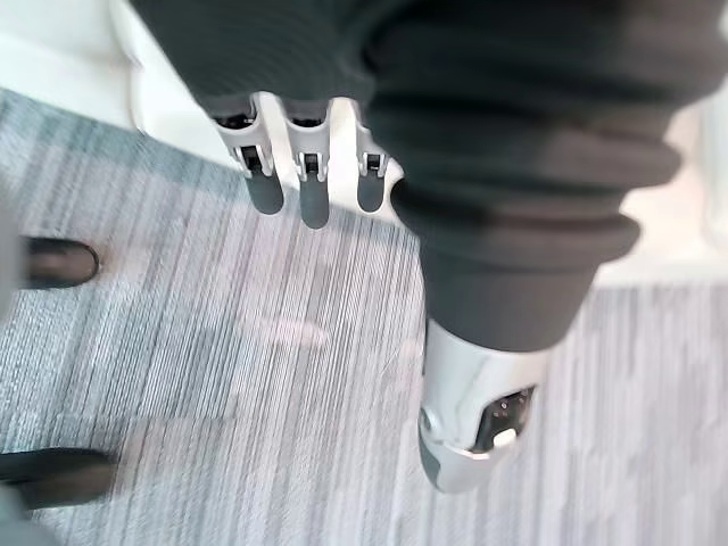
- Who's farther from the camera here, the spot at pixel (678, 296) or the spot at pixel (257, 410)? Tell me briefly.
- The spot at pixel (678, 296) is further.
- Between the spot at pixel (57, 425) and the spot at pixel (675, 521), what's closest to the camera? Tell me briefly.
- The spot at pixel (57, 425), by the look of it.
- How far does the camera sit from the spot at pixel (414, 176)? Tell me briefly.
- That's 2.4 inches.
